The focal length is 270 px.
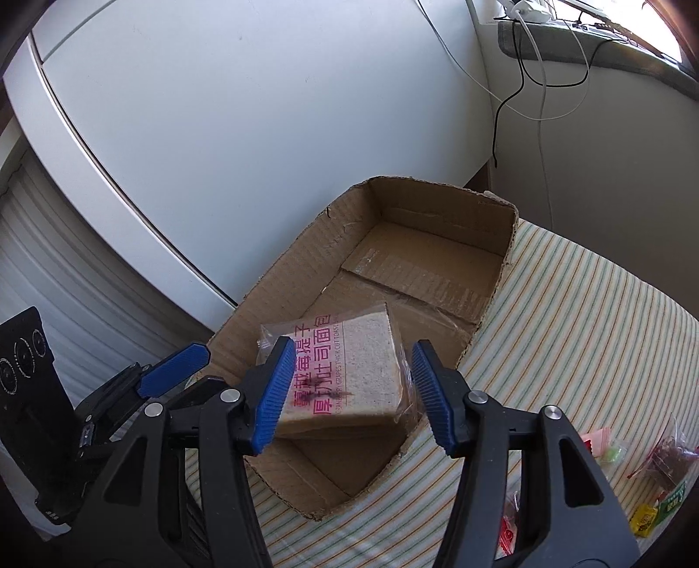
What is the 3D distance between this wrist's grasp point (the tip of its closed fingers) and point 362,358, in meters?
0.052

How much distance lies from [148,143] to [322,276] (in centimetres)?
21.7

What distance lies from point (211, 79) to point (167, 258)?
0.568ft

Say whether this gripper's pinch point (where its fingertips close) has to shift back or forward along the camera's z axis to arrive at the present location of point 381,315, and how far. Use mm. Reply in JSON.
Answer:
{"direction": "forward", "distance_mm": 64}

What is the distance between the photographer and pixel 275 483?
120 mm

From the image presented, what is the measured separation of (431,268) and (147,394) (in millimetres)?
252

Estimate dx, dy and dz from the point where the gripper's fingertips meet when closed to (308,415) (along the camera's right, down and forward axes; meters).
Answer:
(-0.029, 0.055, 0.028)

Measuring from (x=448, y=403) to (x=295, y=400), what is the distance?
0.126 metres

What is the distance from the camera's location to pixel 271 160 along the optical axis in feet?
0.816

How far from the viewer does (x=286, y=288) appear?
0.248 m

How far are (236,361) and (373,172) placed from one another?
0.279m

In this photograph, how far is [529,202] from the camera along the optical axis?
50.5cm

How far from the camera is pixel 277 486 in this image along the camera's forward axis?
11.8cm

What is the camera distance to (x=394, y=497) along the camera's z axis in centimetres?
13.8

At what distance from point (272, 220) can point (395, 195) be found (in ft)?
0.440

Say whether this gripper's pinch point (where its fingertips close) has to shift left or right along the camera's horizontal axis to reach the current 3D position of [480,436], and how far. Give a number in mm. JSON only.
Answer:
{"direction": "right", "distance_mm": 34}

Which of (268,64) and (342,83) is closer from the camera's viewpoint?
(268,64)

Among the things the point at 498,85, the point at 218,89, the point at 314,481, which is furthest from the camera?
the point at 498,85

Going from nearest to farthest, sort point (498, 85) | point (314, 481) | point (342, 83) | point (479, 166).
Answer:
point (314, 481), point (342, 83), point (498, 85), point (479, 166)

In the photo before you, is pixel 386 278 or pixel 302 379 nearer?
pixel 302 379

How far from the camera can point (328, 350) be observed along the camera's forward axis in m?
0.184

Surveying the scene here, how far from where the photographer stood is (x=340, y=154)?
296 millimetres

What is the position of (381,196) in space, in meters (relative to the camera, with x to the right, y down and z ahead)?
(0.032, -0.087, 0.283)

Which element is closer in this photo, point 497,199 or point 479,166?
point 497,199

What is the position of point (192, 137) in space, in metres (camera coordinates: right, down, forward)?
(-0.143, -0.124, 0.187)

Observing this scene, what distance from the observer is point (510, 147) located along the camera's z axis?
451 mm

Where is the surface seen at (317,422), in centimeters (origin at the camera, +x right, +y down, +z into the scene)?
(-2.3, 9.7, 15.8)
